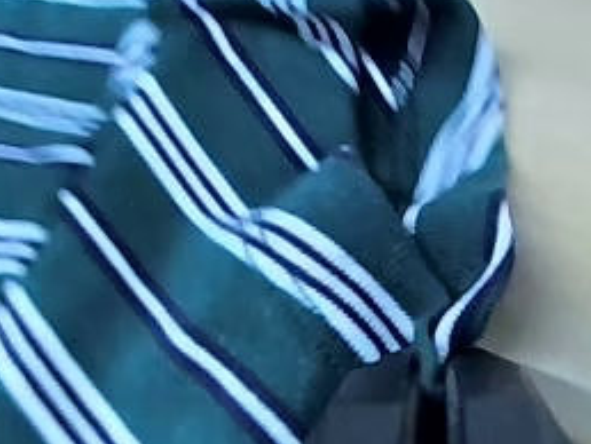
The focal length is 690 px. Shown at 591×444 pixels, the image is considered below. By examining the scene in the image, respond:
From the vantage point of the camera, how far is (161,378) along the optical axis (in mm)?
101

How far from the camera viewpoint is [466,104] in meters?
0.121

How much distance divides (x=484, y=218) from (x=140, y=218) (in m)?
0.053

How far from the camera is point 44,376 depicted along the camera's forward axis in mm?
104

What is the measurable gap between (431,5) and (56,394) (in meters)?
0.087

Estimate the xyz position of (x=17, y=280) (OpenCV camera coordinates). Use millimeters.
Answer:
(-40, 9, 115)

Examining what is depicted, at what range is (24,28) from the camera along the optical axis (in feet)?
0.575

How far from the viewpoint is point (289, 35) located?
0.126 m

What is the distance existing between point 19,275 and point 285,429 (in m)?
0.049

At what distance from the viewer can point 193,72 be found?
0.416ft

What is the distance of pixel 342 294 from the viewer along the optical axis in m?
0.100

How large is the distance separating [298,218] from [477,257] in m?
0.027

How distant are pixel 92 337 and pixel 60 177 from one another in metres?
0.035

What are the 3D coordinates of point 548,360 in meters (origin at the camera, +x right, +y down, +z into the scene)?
(0.037, 0.020, 0.097)

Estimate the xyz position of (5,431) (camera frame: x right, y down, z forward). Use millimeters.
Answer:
(-37, 28, 102)

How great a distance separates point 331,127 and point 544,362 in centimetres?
5.2

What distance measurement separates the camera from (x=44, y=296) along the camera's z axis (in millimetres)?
111

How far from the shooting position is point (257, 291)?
103 millimetres
